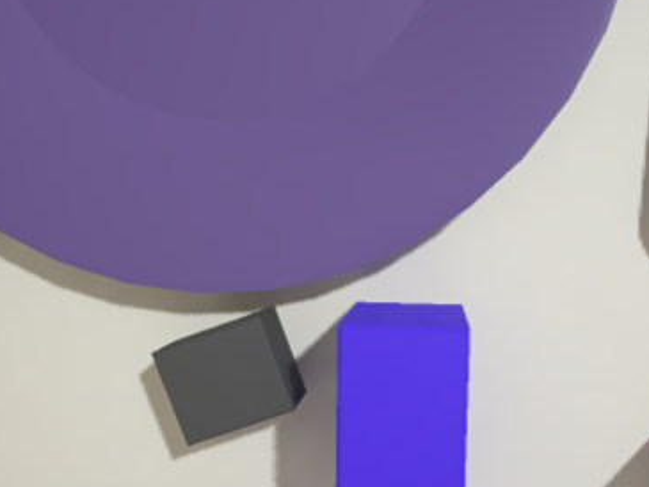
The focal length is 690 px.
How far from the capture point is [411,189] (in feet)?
0.647

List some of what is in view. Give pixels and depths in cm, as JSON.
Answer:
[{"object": "plate", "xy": [228, 47], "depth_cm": 21.4}, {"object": "block", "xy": [400, 443], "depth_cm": 16.9}]

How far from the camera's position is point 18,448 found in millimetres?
235

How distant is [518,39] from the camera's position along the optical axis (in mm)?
192

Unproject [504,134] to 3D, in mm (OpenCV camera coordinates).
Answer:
(51, -31, 191)

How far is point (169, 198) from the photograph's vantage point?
0.211 m

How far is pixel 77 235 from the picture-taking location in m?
0.212

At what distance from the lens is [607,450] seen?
0.206 metres

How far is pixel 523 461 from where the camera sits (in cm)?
21.0

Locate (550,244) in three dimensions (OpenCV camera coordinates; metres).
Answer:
(0.070, 0.000, 0.205)

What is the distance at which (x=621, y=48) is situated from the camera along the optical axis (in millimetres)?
200
